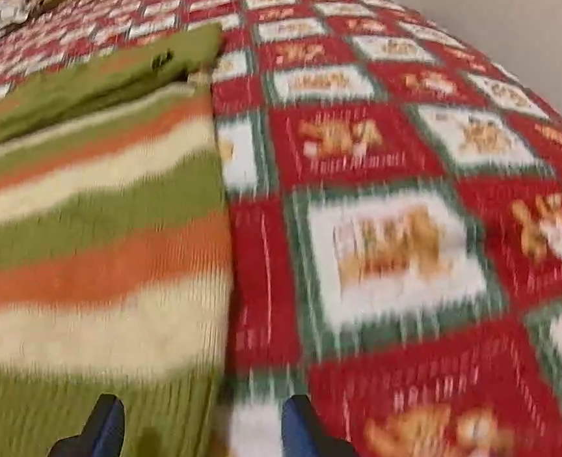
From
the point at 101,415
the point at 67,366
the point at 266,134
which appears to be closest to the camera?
the point at 101,415

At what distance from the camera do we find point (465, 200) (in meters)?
0.202

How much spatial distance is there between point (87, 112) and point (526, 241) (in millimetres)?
355

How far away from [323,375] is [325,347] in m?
0.012

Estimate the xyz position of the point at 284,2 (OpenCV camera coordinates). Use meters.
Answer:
(0.023, -0.365, 0.571)

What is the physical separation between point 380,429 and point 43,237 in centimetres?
20.1

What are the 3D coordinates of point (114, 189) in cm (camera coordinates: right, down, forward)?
(-9.6, -2.5, 21.9)

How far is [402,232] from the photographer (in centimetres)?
18.8

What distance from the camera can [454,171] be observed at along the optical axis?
0.720ft

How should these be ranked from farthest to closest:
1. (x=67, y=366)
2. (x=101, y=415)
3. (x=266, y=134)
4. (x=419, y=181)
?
(x=266, y=134)
(x=419, y=181)
(x=67, y=366)
(x=101, y=415)

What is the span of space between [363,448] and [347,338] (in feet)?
0.149

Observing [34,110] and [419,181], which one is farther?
[34,110]

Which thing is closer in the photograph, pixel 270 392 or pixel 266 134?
pixel 270 392

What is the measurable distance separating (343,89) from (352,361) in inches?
8.79

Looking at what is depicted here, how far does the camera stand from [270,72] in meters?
0.352

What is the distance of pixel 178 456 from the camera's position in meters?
0.118

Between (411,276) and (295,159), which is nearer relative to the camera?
(411,276)

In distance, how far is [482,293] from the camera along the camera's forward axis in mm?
164

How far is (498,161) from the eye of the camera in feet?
0.758

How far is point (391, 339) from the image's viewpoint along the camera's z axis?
0.504 ft

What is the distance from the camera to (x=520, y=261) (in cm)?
17.5

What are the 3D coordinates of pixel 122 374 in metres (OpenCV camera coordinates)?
(-0.062, 0.057, 0.141)

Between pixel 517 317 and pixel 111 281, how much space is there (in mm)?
188
